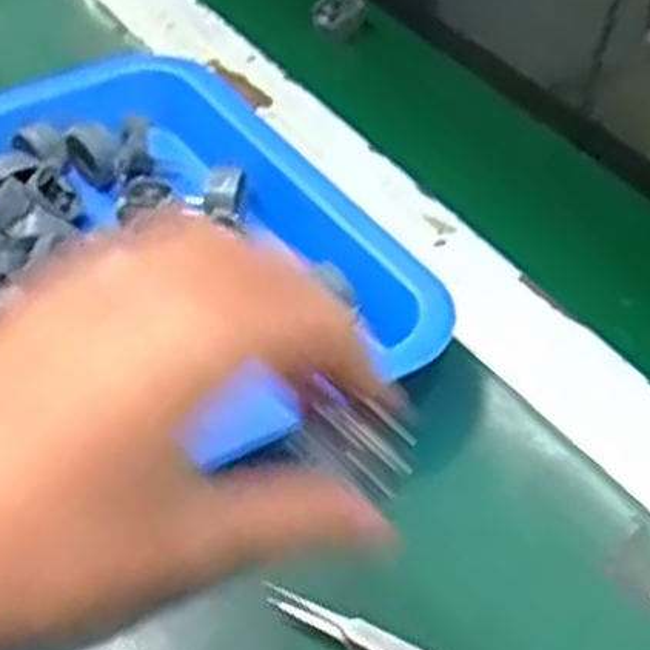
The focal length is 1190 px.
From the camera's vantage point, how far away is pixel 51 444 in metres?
0.262

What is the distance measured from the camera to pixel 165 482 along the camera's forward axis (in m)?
0.276

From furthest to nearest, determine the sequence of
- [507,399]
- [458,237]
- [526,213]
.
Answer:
[526,213] → [458,237] → [507,399]

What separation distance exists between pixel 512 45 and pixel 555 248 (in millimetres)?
832

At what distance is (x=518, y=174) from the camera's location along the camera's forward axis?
704 millimetres

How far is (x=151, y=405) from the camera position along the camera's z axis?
271 mm

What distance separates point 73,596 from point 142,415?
45 mm

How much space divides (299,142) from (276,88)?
58 mm

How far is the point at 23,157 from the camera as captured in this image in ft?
1.784

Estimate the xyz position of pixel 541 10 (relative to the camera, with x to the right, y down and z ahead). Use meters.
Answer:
(0.261, -0.378, 1.446)

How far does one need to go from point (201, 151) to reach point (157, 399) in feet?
1.121

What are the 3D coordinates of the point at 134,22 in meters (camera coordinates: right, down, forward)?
(-0.108, -0.172, 0.699)

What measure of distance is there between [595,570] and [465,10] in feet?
3.599

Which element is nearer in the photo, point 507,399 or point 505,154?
point 507,399

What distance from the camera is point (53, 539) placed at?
26.2 cm

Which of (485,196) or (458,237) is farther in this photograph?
(485,196)

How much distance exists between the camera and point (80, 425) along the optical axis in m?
0.265

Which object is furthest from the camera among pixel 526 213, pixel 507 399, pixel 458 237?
pixel 526 213

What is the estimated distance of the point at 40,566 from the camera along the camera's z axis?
0.858 ft

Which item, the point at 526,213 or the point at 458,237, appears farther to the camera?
the point at 526,213

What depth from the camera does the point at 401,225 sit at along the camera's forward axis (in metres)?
0.531

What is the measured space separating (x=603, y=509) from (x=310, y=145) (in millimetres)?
260

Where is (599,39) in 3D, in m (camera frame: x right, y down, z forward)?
(0.352, -0.364, 1.530)
